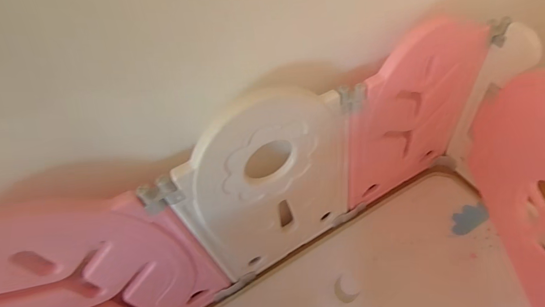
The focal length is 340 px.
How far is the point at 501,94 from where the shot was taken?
76.5 cm

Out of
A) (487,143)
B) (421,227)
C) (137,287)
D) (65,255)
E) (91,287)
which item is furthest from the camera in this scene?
(421,227)

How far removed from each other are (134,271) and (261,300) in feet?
1.35

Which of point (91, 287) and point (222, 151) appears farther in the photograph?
point (91, 287)

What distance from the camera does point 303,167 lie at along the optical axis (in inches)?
29.23

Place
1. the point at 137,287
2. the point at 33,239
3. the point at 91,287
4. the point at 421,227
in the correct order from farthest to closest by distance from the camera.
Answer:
the point at 421,227
the point at 137,287
the point at 91,287
the point at 33,239

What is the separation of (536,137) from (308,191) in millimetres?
523

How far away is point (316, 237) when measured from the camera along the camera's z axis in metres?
1.03

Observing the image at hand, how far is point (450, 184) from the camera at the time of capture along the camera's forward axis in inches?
40.41

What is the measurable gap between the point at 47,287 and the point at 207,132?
1.249 ft

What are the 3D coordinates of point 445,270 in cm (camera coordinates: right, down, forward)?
(47.7, 32.4, 86.0)

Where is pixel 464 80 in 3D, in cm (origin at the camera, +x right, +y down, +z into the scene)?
(49.4, -18.7, 81.2)

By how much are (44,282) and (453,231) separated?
3.174ft

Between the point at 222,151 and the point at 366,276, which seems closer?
the point at 222,151

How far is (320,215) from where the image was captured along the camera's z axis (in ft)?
3.14

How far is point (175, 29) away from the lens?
701 mm

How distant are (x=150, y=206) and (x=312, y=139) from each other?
1.079 ft

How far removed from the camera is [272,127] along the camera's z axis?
62.2 centimetres

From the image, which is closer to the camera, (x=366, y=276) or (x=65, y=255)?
(x=65, y=255)

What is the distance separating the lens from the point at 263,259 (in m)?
0.93

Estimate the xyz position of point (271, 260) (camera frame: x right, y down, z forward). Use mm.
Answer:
(2, 306, 956)

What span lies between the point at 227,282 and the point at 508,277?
2.469 feet

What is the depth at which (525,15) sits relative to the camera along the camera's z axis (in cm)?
71.9
